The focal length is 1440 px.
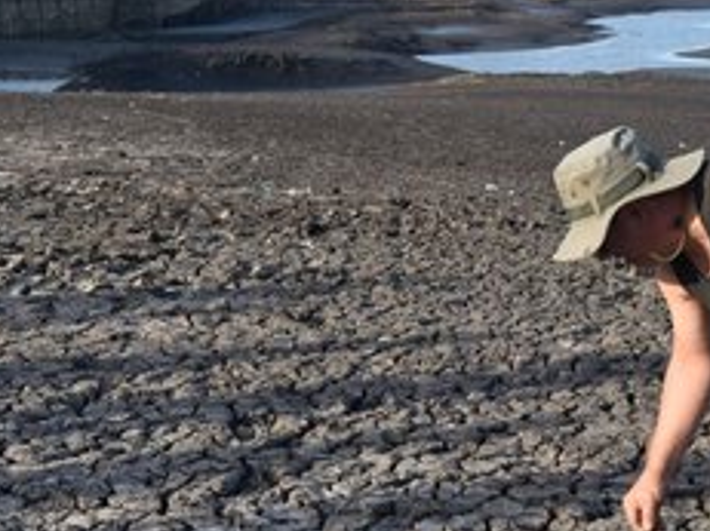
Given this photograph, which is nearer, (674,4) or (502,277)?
(502,277)

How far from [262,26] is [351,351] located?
48974mm

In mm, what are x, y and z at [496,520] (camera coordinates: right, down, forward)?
(469, 846, 4741)

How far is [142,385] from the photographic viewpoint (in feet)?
20.3

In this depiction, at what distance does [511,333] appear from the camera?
7.11 meters

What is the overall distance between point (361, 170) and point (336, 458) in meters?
7.82

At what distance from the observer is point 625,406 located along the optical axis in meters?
6.01

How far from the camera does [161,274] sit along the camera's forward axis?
8167 mm

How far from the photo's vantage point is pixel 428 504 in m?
4.89

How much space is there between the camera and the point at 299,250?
8865 millimetres

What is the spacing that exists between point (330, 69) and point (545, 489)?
74.0 feet

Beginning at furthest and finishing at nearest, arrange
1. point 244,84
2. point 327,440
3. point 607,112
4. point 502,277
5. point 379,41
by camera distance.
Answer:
point 379,41, point 244,84, point 607,112, point 502,277, point 327,440

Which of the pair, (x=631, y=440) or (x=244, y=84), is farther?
(x=244, y=84)

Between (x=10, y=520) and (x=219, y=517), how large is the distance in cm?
67

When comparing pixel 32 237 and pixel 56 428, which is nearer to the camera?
pixel 56 428

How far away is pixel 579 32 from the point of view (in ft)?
149

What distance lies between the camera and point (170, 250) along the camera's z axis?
8.76 metres

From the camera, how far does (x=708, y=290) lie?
2.93 meters

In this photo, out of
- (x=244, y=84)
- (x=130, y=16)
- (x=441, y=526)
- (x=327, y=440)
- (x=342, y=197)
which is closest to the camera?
(x=441, y=526)

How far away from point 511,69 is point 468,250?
22942 mm

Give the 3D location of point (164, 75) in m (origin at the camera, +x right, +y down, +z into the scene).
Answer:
(-3.45, -3.46, 26.83)

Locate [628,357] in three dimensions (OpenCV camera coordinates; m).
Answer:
(1.30, 0.44, 6.77)

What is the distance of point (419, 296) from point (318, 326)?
860 millimetres
